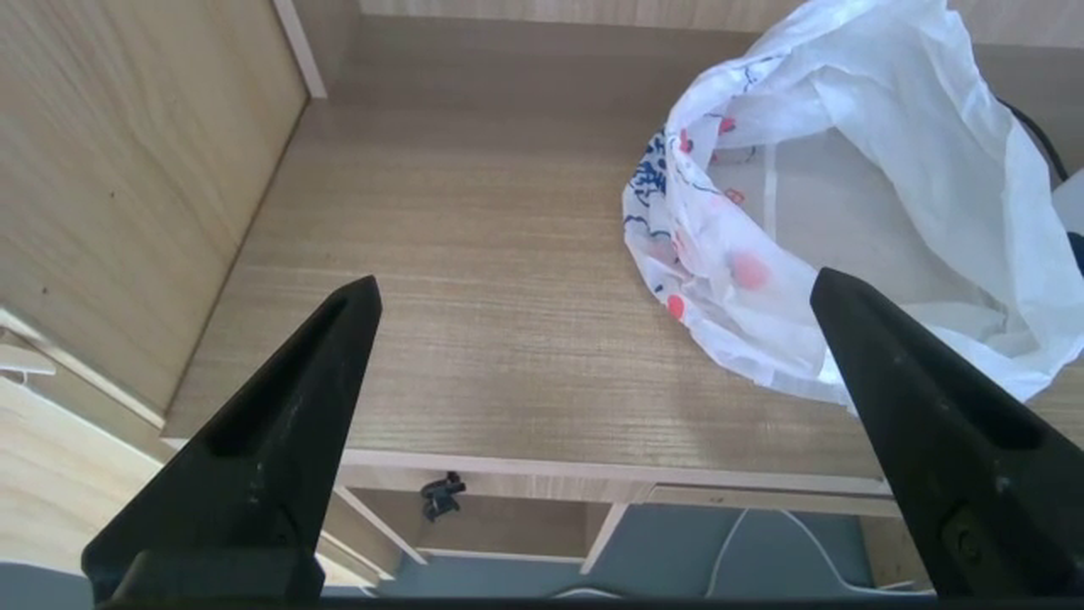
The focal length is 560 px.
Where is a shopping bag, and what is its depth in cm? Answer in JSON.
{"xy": [847, 221], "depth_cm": 42.0}
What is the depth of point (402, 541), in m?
0.719
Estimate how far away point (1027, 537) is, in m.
0.068
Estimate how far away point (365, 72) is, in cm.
50.5
